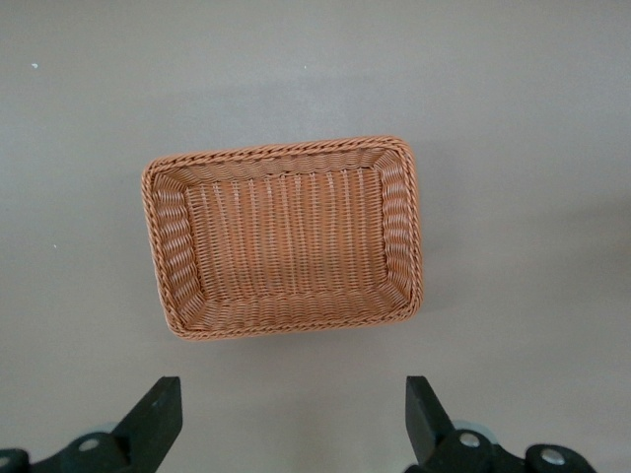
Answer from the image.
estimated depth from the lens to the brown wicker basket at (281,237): 54.2 cm
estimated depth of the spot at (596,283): 56.9 cm
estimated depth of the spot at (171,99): 50.7 cm
